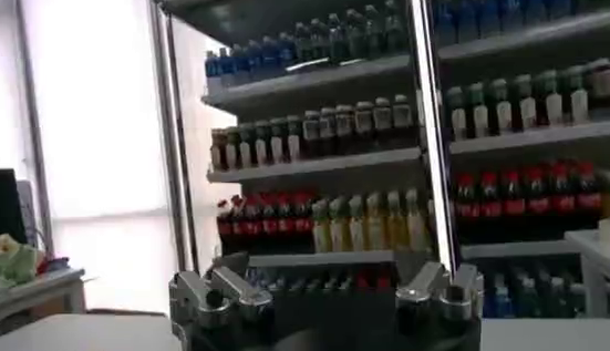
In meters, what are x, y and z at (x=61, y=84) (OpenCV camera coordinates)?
(-1.797, -0.669, 2.738)

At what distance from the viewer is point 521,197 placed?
3.921 ft

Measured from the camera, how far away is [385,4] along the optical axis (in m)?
1.39

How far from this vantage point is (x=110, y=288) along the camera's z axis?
2.63 meters

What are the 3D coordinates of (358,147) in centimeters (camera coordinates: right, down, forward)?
(20.8, -10.7, 143.0)

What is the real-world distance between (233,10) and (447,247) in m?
1.26

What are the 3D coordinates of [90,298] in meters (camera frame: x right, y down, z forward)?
(-1.579, 0.903, 2.703)

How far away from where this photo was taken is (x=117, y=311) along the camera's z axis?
2550 mm

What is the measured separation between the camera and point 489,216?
1.22 metres

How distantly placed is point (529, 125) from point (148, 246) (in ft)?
7.59

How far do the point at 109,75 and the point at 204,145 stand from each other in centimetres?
93.6

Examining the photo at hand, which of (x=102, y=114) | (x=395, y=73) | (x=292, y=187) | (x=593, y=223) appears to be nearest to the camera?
(x=593, y=223)

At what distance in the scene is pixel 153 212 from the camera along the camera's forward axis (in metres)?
2.47

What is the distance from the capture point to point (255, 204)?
1.57m

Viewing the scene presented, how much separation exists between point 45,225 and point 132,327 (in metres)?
2.71

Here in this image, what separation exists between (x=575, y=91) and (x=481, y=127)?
304mm

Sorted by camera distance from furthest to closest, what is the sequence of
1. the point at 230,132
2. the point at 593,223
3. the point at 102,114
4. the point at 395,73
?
the point at 102,114
the point at 230,132
the point at 395,73
the point at 593,223

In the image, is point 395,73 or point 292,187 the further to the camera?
point 292,187

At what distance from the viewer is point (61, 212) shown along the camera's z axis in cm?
278.5

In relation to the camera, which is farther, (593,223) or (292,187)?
(292,187)

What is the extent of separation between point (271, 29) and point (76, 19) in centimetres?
179.4

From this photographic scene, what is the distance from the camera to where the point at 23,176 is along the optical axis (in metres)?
2.92
